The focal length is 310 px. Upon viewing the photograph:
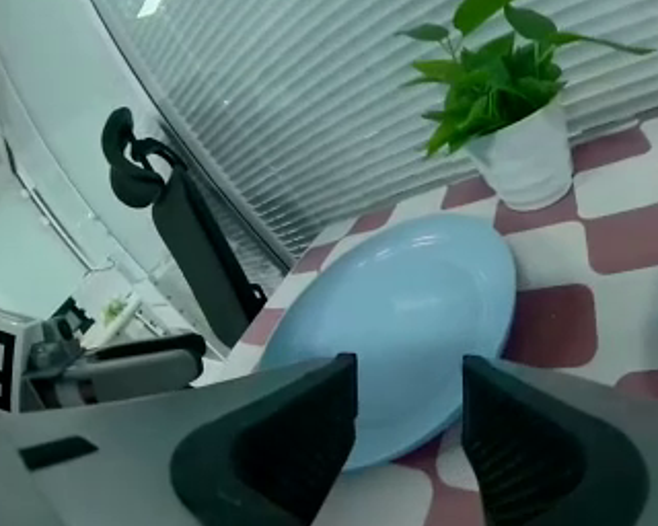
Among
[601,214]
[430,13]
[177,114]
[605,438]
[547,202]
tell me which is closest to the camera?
[605,438]

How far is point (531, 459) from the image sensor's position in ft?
0.206

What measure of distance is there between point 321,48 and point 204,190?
471mm

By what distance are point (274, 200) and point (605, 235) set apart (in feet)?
2.030

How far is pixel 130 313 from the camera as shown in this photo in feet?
5.020

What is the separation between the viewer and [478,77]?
0.195m

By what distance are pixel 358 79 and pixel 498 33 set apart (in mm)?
206

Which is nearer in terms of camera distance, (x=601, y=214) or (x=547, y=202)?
(x=601, y=214)

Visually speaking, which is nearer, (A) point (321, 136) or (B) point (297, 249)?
(A) point (321, 136)

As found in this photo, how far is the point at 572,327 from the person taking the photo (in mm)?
160

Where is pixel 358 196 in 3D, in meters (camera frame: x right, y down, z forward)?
(0.052, -0.121, 0.556)

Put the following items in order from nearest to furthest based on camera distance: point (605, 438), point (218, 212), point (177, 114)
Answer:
point (605, 438) < point (177, 114) < point (218, 212)

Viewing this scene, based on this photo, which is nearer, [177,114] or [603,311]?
[603,311]

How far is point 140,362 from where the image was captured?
212mm

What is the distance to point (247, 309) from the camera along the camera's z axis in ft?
1.889

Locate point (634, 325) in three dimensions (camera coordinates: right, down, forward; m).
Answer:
(0.172, 0.046, 0.128)

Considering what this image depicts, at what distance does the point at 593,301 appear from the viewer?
0.521 ft

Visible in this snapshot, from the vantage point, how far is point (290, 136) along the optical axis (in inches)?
20.97

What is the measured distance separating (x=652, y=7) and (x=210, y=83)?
27.52 inches

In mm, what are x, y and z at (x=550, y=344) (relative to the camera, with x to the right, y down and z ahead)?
(135, 57, 165)

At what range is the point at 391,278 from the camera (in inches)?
12.67

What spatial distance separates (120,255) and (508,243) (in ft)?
6.352

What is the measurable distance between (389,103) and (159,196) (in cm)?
55.1
